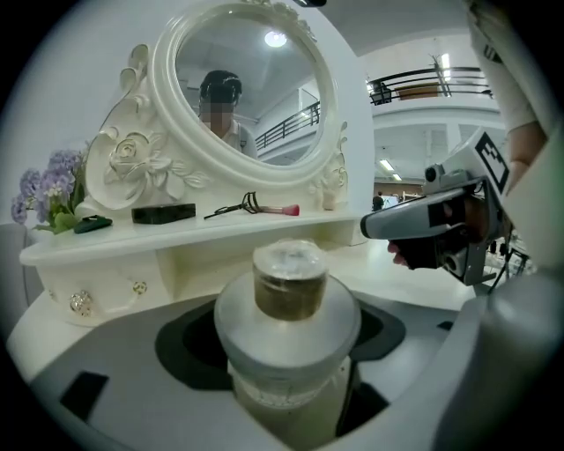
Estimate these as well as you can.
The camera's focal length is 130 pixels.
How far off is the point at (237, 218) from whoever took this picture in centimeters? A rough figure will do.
16 centimeters
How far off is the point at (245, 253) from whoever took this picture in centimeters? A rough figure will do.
26 centimeters
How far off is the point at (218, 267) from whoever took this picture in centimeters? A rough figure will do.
21 centimeters
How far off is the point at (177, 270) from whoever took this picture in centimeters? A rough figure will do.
18 centimeters
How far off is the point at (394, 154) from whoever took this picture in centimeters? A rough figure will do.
291 centimeters
